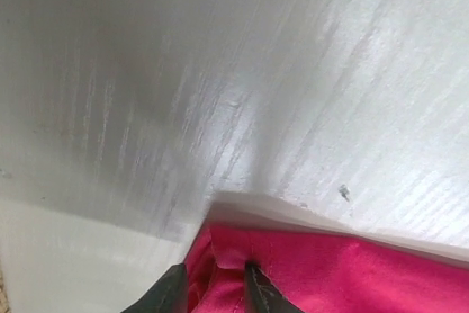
Imagine arms parked at each side of the frame. Which arm, left or right, would need to stretch more to reach the pink cloth seen at (389, 300)?
A) right B) left
Answer: B) left
If something struck the pink cloth seen at (389, 300) on its right as seen in the photo, would the pink cloth seen at (389, 300) move toward the edge or the middle of the frame?
A) the middle B) the edge
Answer: A) the middle
